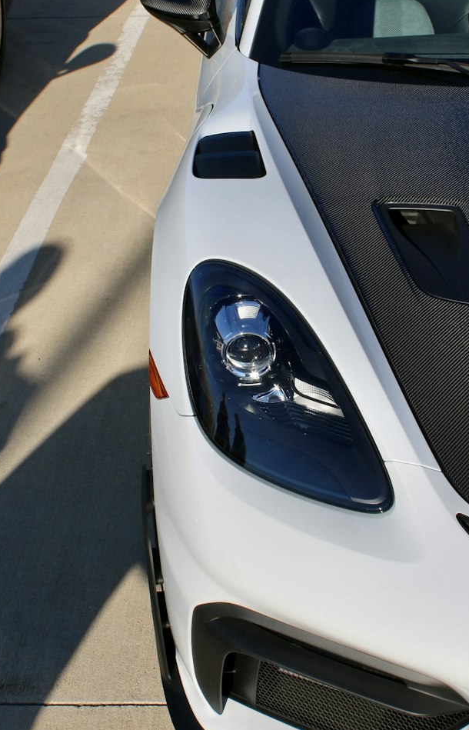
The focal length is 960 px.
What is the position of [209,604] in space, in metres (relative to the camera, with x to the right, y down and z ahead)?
(-0.04, 0.37, 1.53)

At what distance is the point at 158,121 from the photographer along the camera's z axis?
4.51 m

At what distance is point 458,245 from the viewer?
1.76 meters

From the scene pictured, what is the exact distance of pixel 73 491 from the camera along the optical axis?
2545mm

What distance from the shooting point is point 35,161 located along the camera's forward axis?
4.23 meters

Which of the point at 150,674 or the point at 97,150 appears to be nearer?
the point at 150,674

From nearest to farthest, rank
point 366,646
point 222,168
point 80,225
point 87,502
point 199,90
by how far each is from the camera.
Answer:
point 366,646
point 222,168
point 87,502
point 199,90
point 80,225

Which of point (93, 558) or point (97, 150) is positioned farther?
point (97, 150)

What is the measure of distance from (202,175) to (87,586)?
99 cm

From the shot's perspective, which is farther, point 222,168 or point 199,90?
point 199,90

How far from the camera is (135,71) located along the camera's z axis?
5.07 m

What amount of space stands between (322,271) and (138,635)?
3.18 ft

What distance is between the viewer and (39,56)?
533 cm

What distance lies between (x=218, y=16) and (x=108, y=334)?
3.61ft

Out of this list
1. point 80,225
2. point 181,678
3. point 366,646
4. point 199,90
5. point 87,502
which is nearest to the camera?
point 366,646

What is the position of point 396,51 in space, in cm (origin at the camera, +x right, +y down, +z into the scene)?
(41, -79, 236)

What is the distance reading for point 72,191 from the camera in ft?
13.0

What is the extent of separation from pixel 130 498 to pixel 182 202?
2.90 feet

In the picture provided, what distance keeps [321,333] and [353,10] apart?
1286 millimetres

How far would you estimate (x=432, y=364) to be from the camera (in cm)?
155

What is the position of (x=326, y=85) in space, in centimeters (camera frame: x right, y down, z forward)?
(22, -67, 226)

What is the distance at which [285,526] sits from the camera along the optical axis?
1.46 metres

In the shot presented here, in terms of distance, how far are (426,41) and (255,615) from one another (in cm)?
158
